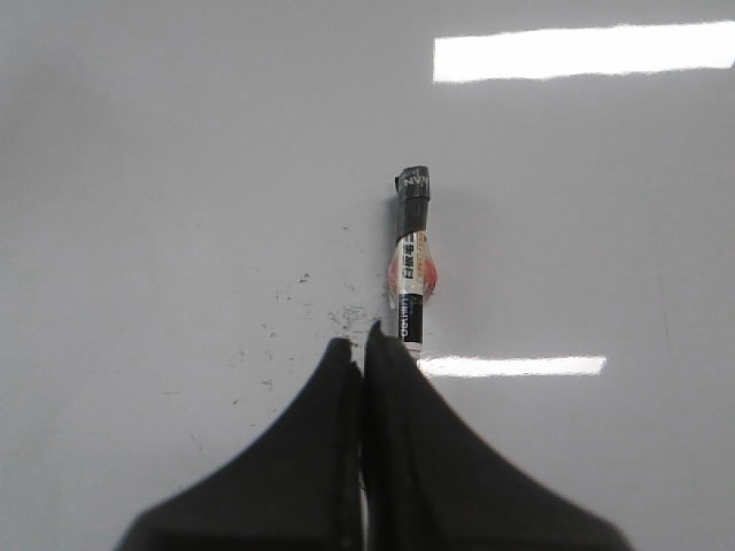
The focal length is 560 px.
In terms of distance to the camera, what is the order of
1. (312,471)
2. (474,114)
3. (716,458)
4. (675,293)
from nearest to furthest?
(312,471) → (716,458) → (675,293) → (474,114)

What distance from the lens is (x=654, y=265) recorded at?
0.351 metres

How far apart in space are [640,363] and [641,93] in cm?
17.7

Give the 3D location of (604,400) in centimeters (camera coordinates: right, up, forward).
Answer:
(13.8, -8.6, 33.2)

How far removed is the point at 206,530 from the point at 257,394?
0.980ft

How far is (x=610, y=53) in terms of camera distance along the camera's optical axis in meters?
0.387

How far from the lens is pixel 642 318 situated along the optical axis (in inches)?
13.54

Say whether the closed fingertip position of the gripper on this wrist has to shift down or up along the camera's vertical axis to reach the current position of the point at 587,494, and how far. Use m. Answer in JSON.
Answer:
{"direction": "down", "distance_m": 0.101}

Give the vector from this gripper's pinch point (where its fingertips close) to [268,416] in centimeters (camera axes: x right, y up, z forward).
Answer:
(-5.9, -6.4, 21.9)

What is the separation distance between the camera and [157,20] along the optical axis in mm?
410

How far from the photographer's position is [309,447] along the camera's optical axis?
72mm

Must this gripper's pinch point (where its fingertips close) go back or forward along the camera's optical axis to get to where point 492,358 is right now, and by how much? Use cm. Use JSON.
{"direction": "forward", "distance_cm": 22.4}

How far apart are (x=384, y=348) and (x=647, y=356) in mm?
284

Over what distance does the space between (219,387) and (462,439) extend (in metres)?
0.289

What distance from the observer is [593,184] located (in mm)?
365

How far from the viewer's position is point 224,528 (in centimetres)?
5.1

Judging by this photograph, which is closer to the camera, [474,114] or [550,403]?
[550,403]

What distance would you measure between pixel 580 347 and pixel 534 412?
0.048 metres

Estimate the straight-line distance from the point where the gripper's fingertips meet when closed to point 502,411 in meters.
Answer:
0.237

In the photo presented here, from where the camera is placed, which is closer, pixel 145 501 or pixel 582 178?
pixel 145 501

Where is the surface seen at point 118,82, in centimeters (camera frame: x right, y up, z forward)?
(-17.4, 11.9, 39.8)

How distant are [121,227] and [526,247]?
260 mm

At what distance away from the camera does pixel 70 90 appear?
1.307 ft

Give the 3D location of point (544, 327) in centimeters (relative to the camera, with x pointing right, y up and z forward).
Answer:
(10.7, -4.6, 34.5)

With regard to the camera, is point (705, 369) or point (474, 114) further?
point (474, 114)

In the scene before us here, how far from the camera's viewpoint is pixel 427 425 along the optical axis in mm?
79

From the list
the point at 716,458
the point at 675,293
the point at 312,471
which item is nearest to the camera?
the point at 312,471
